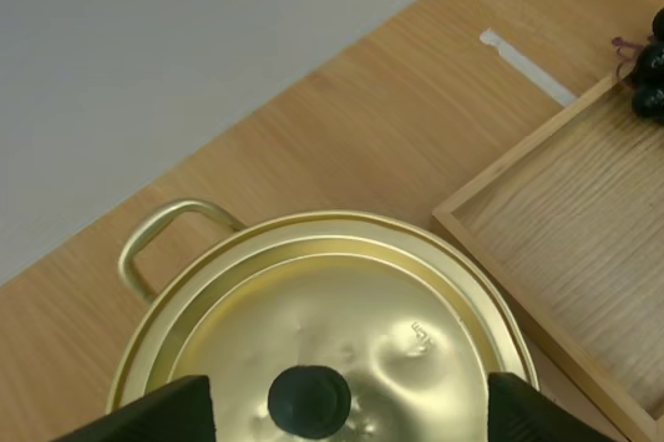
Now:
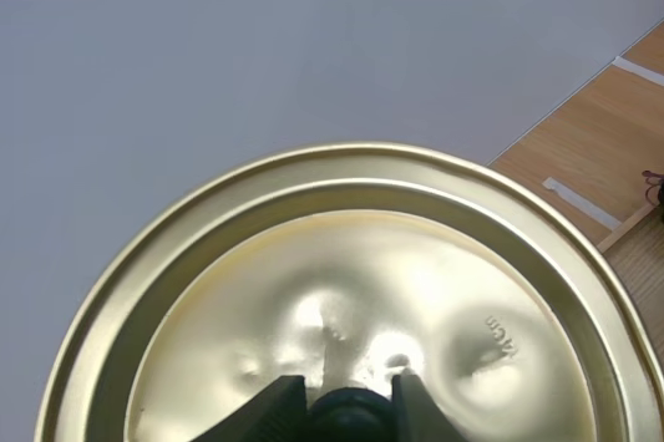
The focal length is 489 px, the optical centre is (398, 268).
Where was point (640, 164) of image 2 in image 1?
[604, 26]
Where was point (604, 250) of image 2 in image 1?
[554, 131]
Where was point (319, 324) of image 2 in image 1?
moved
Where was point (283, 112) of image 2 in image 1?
out of view
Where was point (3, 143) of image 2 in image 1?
out of view
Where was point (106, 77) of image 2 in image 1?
out of view
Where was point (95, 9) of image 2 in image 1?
out of view
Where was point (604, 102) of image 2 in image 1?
out of view
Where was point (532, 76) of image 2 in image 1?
out of view
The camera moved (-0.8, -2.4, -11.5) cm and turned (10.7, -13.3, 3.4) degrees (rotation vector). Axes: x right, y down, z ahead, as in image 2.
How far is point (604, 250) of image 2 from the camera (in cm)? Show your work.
In image 1: (554, 131)
Lens distortion: small
Without the rotation = (554, 131) rotated by (-10.7, 13.3, -3.4) degrees = (676, 204)
Shift in x = 676 - 604 = 72 px
Pixels from centre = 676 - 398 = 278 px
Depth = (focal length * move right - pixels from centre * move ahead) / shift = (489 * (-0.8) - 278 * (-11.5)) / 72 = (-391.2 - (-3197)) / 72 = 2805.8 / 72 = 39.0 cm
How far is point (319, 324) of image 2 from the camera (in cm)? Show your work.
In image 1: it moved, so can't triangulate
Estimated depth: about 14.7 cm
